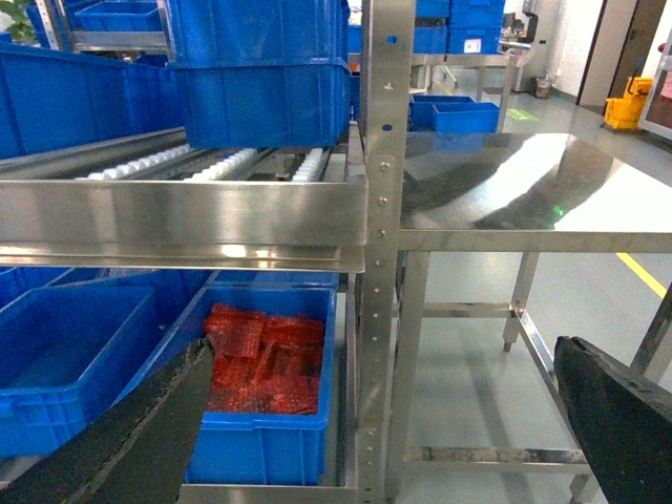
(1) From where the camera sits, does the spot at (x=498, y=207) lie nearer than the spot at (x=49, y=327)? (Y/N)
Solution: Y
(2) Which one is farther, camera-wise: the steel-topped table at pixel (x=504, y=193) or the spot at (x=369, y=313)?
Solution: the steel-topped table at pixel (x=504, y=193)
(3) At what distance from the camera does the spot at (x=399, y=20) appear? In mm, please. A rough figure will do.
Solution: roughly 475 mm
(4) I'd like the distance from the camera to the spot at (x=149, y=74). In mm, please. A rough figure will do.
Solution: roughly 995 mm
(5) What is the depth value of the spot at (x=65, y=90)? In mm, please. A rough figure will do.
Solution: roughly 722 mm
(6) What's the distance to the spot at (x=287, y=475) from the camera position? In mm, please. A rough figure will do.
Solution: roughly 734 mm
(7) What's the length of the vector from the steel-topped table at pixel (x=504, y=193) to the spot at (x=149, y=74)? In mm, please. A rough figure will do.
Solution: roughly 852 mm
